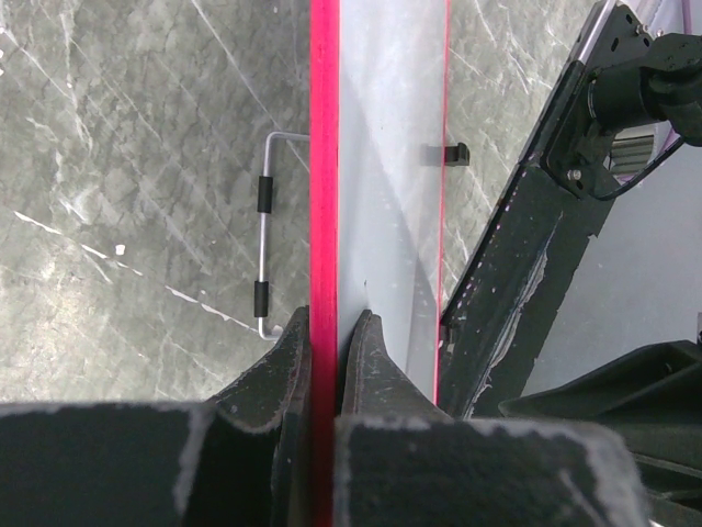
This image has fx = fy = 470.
1. Work out how far the spot at pixel (535, 172) is from the camera's viewpoint. (Unit: inches) Tell me briefly.
18.0 inches or so.
2. Work out how far the spot at pixel (98, 37) is from the camera's viewpoint. (Unit: inches) Tell me briefly.
11.8 inches or so.
3. Work out how far the spot at pixel (700, 213) is from the camera's viewpoint. (Unit: inches) Tell me briefly.
22.9 inches or so.
4. Work out how far the spot at pixel (180, 239) is from the camera's viewpoint. (Unit: inches) Tell me briefly.
12.9 inches or so.
5. Work out how far the spot at pixel (501, 29) is from the camera's viewpoint. (Unit: inches) Tell me briefly.
16.9 inches or so.
6. Work out how far the spot at pixel (688, 105) is from the camera's viewpoint. (Unit: inches) Tell me briefly.
14.5 inches or so.
